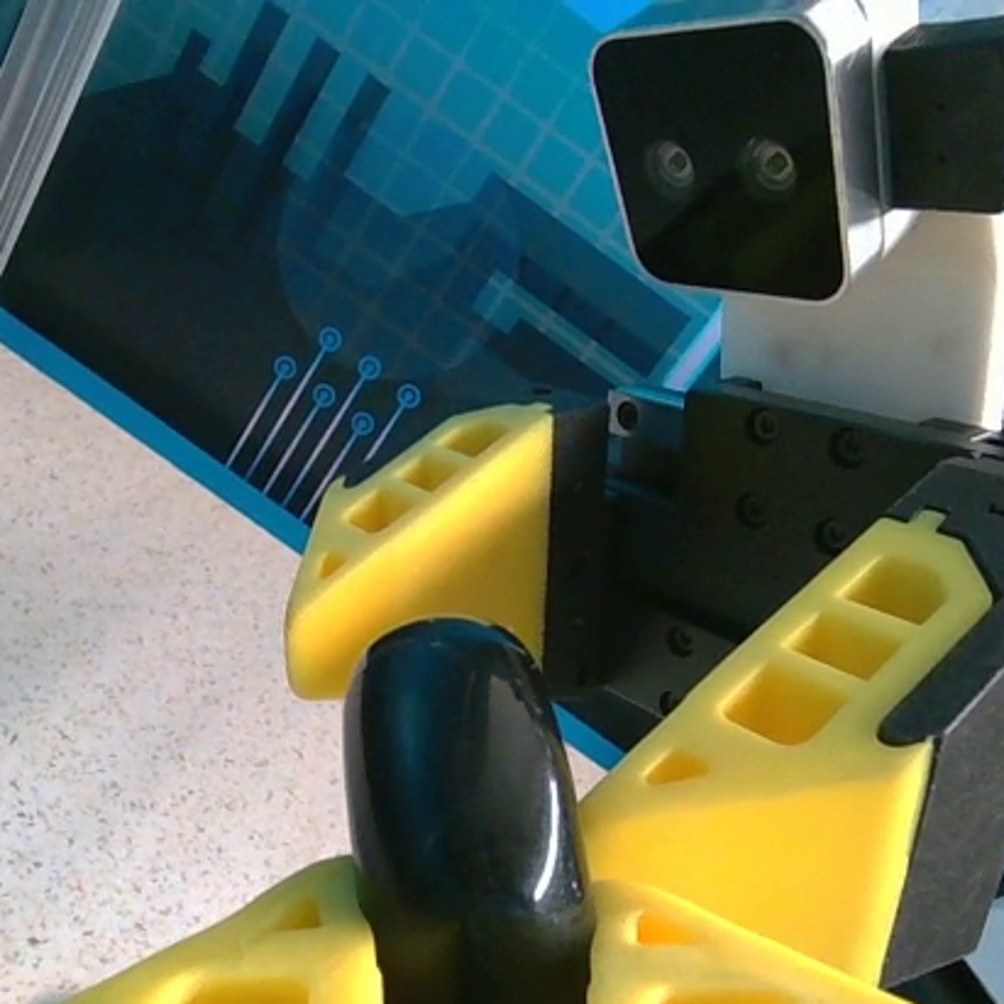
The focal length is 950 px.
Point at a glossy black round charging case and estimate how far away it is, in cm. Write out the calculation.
Position in the image: (462, 856)
Opposite edges: (357, 890), (582, 858)
Span in the image = √((582 − 357)² + (890 − 858)²) = 227 px
Physical span ≈ 1.9 cm
Depth = focal length × physical span / span in the image = 950 × 1.9 / 227 = 8.0 cm
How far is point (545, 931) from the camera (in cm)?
7.4
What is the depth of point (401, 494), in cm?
16.4
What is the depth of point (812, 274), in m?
0.141
